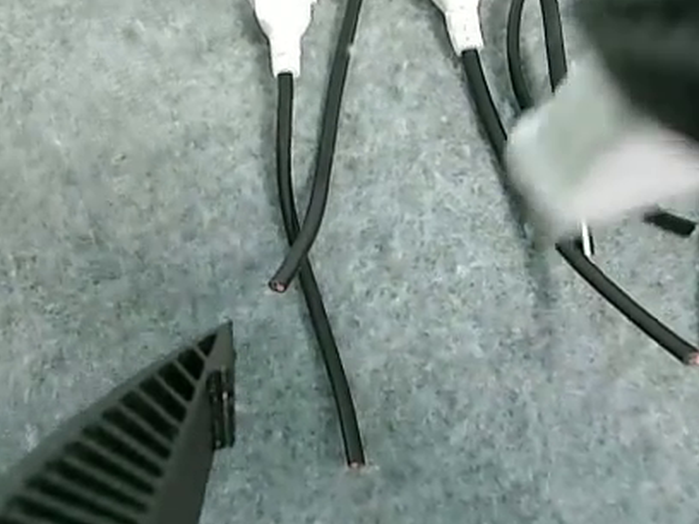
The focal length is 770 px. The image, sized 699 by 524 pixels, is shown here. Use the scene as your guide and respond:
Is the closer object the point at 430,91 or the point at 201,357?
the point at 201,357

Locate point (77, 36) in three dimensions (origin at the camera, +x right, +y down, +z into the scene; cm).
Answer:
(-10.6, -8.8, 29.2)

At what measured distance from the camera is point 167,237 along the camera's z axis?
0.258 metres

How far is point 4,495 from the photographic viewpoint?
0.283 feet

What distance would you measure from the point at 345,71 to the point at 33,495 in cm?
20.6

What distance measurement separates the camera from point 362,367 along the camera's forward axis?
23.4 cm

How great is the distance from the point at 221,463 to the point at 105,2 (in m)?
0.185

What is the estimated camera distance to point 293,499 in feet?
0.735

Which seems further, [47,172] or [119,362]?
[47,172]

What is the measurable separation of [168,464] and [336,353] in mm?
136

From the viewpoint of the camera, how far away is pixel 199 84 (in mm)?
277

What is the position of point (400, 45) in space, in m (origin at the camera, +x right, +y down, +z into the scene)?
(0.018, -0.076, 0.271)

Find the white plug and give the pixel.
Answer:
(591, 160)

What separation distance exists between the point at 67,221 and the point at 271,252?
76 mm

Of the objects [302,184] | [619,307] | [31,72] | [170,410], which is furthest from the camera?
[31,72]

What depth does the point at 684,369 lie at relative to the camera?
22.2cm

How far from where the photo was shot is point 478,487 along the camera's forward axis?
0.218 m

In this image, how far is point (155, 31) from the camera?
288 millimetres
